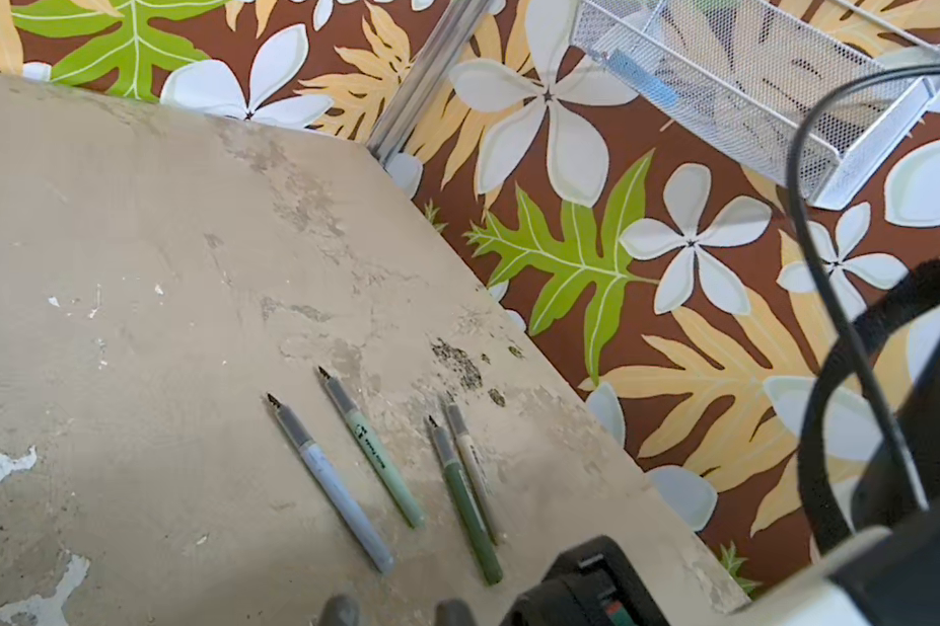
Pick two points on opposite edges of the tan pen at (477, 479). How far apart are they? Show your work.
True span: about 11.6 cm
Edge pixels: (446, 393), (500, 541)
Span in the image = sqrt((500 - 446)^2 + (541 - 393)^2) = 158 px
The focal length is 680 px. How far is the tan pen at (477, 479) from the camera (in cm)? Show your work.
Distance from the camera = focal length * true span / span in the image = 680 * 11.6 / 158 = 49.9 cm
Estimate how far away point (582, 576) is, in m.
0.15
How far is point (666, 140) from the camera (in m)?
0.72
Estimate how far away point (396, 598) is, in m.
0.38
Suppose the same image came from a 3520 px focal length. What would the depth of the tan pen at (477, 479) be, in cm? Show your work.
Distance from the camera = focal length * true span / span in the image = 3520 * 11.6 / 158 = 258.4 cm
